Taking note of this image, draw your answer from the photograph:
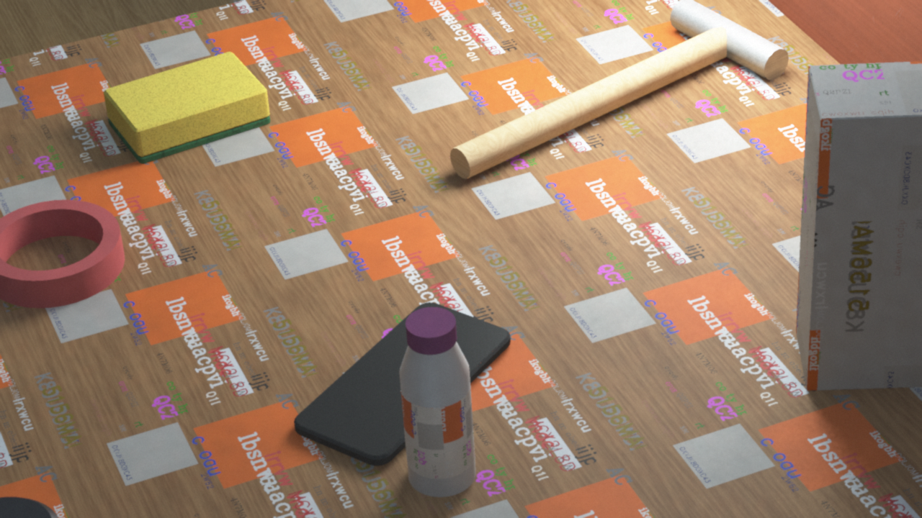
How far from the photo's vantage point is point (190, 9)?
10.814ft

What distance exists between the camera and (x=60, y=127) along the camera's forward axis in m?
1.738

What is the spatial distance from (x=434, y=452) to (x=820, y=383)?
0.264 meters

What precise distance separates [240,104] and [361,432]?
392 mm

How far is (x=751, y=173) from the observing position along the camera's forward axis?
5.366 feet

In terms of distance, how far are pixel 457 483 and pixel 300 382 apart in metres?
0.157

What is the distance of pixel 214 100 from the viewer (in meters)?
1.698

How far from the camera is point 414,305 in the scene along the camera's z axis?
152.5 centimetres

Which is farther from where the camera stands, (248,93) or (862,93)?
(248,93)

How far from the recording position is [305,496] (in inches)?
53.93

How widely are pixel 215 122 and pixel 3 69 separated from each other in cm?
22.7

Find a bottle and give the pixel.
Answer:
[436, 406]

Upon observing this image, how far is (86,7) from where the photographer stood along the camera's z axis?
10.886 ft

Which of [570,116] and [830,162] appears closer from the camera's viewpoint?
[830,162]

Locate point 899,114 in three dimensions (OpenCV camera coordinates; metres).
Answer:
(0.260, -0.086, 1.305)

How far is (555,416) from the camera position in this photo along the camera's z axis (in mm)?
1420

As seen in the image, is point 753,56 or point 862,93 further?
point 753,56

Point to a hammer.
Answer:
(627, 85)

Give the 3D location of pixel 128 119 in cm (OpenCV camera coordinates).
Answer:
(-25.4, -10.6, 168.2)
